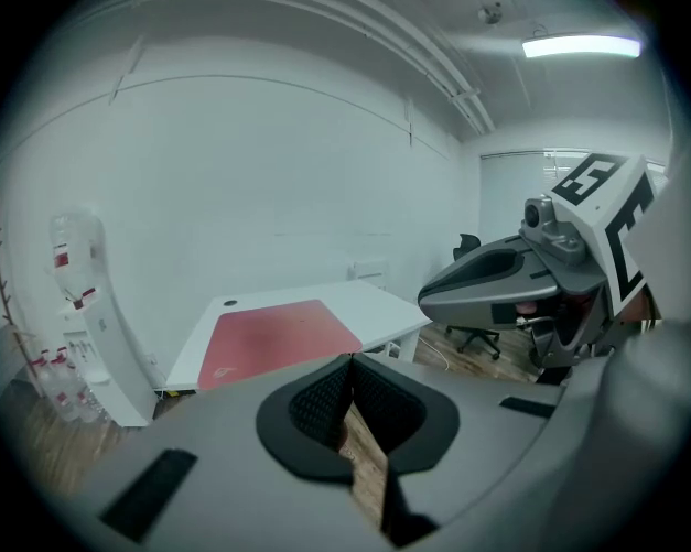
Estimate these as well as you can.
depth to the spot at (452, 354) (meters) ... 1.332
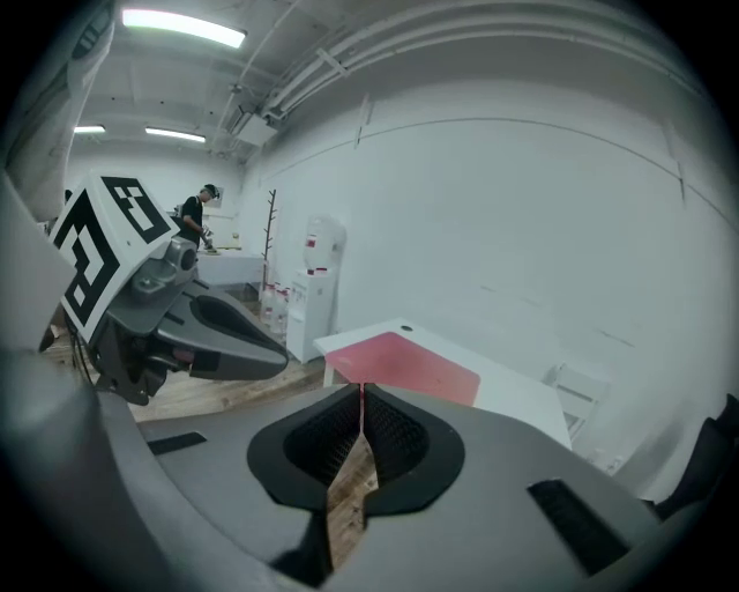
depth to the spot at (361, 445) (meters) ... 0.865
